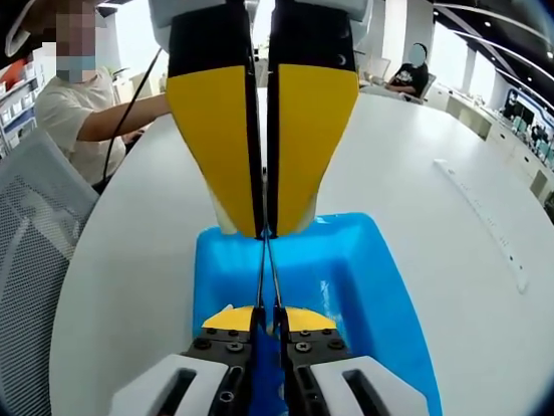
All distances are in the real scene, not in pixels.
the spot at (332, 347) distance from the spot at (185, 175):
263 mm
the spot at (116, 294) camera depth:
140 mm
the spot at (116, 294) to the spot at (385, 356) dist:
222 mm
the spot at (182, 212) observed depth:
215 mm
